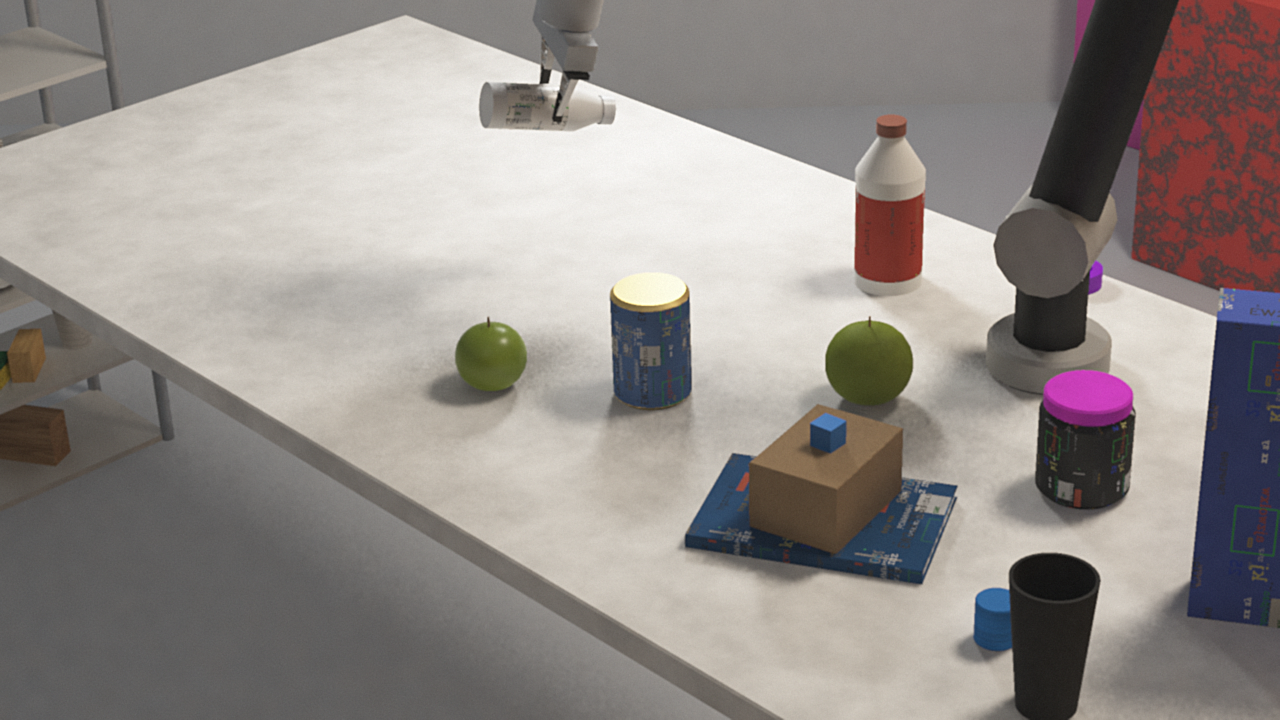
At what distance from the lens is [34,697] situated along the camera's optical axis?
303.4 centimetres

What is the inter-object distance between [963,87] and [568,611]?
3014 millimetres

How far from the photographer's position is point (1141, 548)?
6.270 feet

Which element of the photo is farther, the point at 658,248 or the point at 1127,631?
the point at 658,248

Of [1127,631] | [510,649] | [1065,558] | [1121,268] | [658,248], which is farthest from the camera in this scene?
[1121,268]

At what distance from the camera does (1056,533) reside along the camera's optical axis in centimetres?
193.5

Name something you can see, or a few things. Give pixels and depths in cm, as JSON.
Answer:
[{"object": "cylinder", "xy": [992, 619], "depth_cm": 177.6}, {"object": "cup", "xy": [1050, 631], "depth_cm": 166.1}]

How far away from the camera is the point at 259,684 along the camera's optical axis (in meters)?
3.04

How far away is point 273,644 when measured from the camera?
3.12m

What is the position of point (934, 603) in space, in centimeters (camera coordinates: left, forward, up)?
(-23.7, 185.0, -19.6)

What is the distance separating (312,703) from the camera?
3.00 meters

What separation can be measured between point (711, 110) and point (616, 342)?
267.0 centimetres

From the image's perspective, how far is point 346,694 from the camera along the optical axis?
3018mm

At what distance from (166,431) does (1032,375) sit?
1847 mm

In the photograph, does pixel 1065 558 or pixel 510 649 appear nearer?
pixel 1065 558

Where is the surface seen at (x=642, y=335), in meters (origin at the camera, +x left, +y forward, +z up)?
(-0.002, 2.098, 0.022)

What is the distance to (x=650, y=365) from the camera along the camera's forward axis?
211.2cm

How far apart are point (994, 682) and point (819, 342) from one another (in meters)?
0.56
